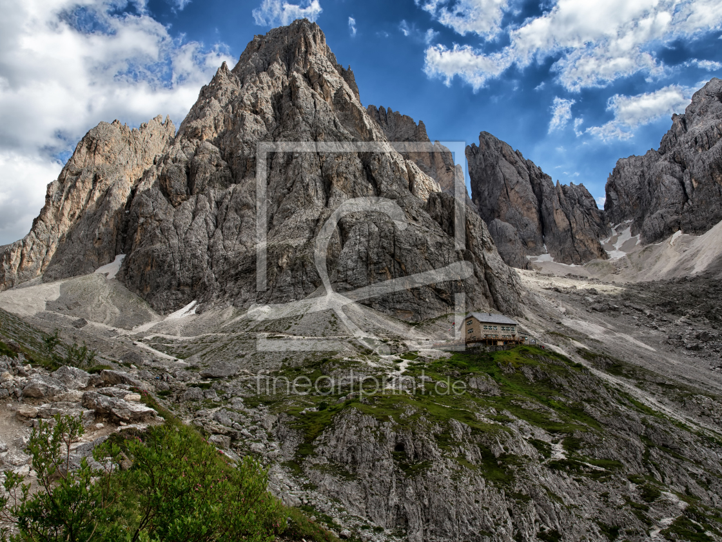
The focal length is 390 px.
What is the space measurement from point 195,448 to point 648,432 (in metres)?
67.0

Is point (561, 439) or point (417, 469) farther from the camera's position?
point (561, 439)

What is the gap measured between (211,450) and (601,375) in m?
82.3

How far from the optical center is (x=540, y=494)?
123 feet

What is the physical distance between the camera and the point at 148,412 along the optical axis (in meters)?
25.6

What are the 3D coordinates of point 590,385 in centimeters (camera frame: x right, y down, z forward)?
(4069, 2055, 6951)

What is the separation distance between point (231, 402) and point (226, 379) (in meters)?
15.2

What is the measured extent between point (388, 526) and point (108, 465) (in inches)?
959

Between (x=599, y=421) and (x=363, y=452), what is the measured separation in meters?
41.1

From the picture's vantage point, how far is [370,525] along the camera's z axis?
108ft

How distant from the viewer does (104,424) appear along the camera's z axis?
22.9 metres

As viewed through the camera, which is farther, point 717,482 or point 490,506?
point 717,482

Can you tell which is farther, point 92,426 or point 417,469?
point 417,469

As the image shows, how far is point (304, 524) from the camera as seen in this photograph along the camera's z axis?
26.4 m

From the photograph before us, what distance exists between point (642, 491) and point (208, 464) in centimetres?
4511

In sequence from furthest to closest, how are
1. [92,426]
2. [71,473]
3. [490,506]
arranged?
1. [490,506]
2. [92,426]
3. [71,473]

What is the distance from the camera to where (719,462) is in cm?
5363

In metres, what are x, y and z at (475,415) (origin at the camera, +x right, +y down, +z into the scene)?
(15.76, 20.04, 53.90)

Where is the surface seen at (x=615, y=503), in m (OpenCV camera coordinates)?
(24.69, 22.69, 37.97)

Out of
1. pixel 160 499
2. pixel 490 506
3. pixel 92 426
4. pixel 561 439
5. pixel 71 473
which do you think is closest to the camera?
pixel 71 473

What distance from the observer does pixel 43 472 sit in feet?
33.9

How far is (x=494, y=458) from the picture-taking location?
43.3 meters

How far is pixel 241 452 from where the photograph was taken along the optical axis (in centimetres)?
3964
